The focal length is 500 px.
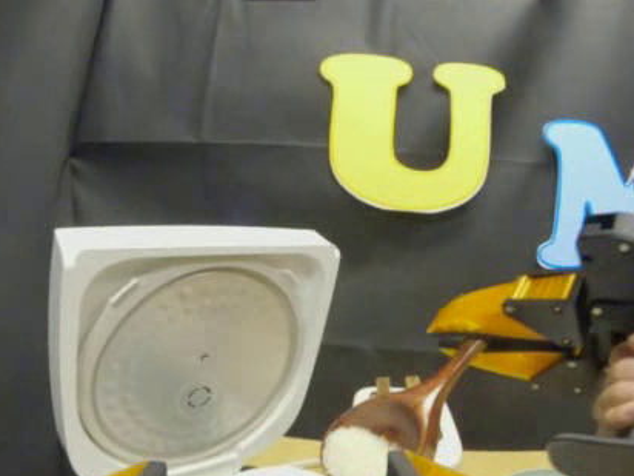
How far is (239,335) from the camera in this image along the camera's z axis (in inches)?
15.45

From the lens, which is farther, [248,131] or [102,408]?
[248,131]

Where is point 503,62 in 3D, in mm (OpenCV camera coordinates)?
(380, -398, 879)

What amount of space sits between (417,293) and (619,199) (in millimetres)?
467

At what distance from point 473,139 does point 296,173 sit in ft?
1.13

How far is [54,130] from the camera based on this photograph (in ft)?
2.78

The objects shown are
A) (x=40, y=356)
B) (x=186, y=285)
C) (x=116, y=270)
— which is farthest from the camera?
(x=40, y=356)

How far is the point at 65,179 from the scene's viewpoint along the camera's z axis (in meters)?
0.90

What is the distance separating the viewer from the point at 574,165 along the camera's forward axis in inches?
33.73

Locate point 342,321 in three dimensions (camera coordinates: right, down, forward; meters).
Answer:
(0.049, 0.175, 0.901)

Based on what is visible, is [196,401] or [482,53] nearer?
[196,401]

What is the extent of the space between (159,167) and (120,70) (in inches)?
10.62

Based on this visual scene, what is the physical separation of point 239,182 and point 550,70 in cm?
67.8

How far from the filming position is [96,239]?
0.904 feet

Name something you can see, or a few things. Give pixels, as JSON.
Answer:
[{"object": "wooden spoon", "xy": [393, 430]}]

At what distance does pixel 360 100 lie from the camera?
89.6 centimetres

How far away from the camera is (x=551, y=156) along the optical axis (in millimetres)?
870

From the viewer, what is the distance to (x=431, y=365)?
0.89 metres
